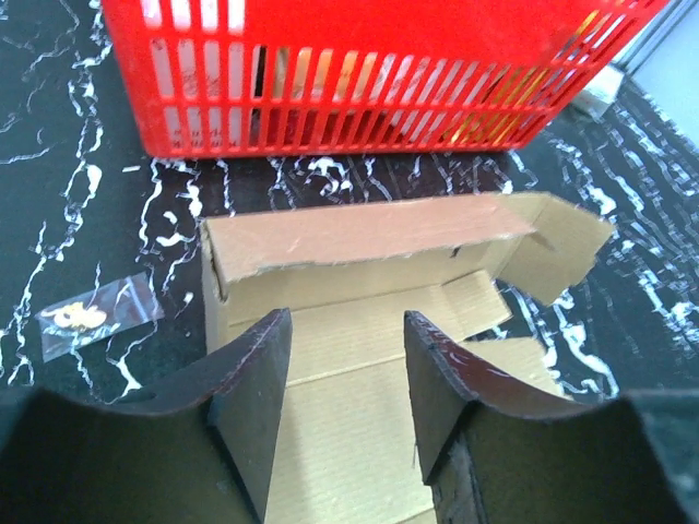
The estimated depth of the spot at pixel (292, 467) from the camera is nine inches.
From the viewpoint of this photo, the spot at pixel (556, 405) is three inches away.
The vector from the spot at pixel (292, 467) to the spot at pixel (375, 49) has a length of eleven inches.
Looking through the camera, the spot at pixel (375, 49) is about eleven inches away.
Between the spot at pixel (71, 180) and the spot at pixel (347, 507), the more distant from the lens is the spot at pixel (71, 180).
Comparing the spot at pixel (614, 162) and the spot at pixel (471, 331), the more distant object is the spot at pixel (614, 162).
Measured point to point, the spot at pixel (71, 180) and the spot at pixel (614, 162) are twenty-three inches apart.
